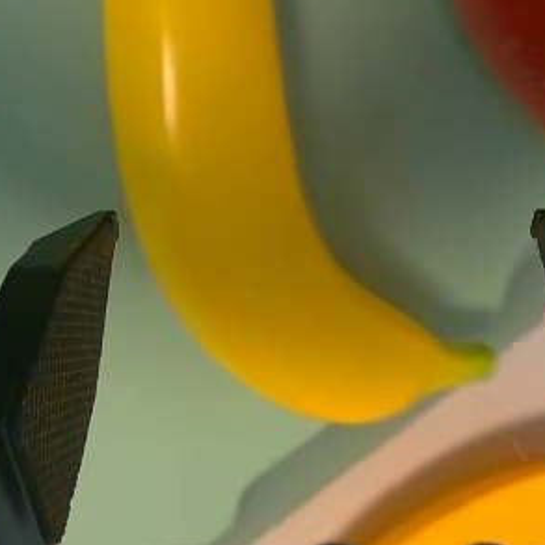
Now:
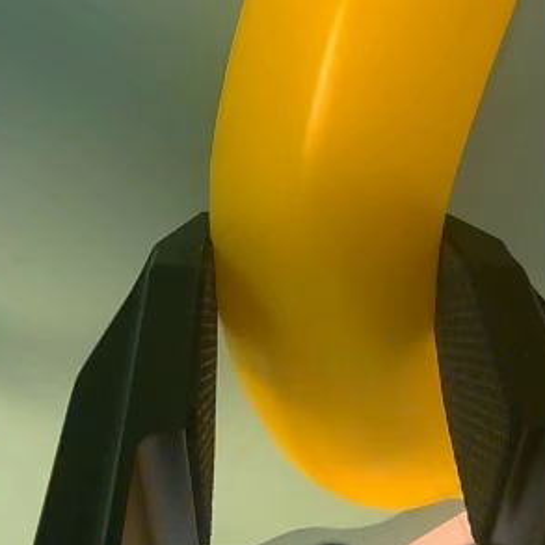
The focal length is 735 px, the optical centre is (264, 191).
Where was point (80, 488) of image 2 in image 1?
on the gripper
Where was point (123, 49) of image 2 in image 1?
out of view
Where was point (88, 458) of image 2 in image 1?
on the gripper
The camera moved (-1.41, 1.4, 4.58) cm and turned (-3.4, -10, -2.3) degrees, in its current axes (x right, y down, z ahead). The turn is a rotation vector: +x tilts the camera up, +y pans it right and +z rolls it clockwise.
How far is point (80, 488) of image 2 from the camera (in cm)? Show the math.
In image 1: it moves with the camera, so can't triangulate
Depth by eye ≈ 7.4 cm
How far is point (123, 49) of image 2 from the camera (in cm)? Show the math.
In image 1: out of view, so can't triangulate
Depth by eye ≈ 12.4 cm
